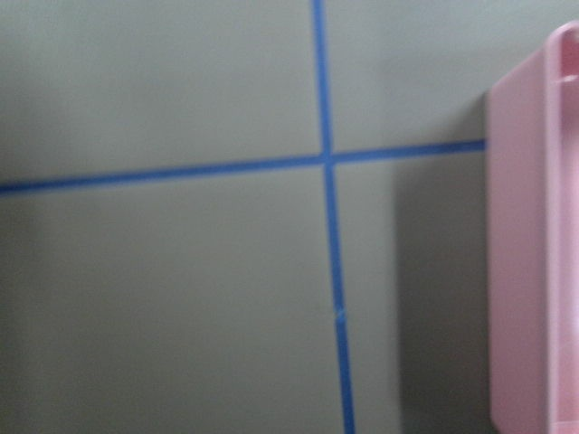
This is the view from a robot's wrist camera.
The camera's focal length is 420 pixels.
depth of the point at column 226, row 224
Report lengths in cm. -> Roughly 36.9 cm.
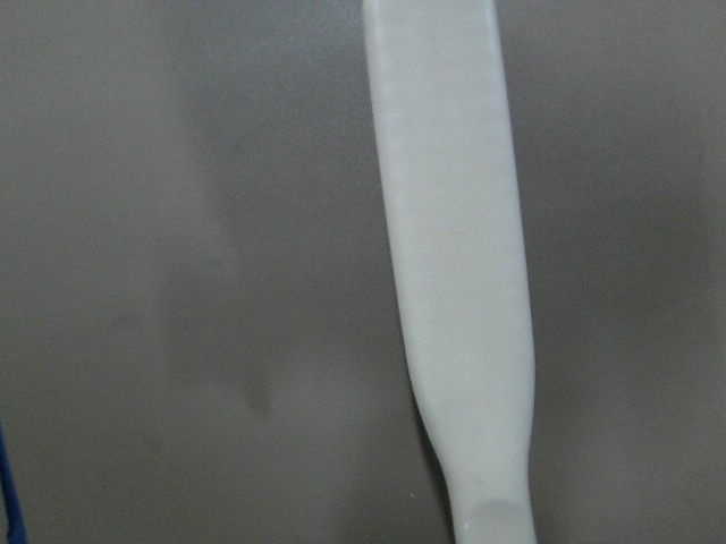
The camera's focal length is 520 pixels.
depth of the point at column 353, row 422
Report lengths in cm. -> Roughly 22.1 cm.
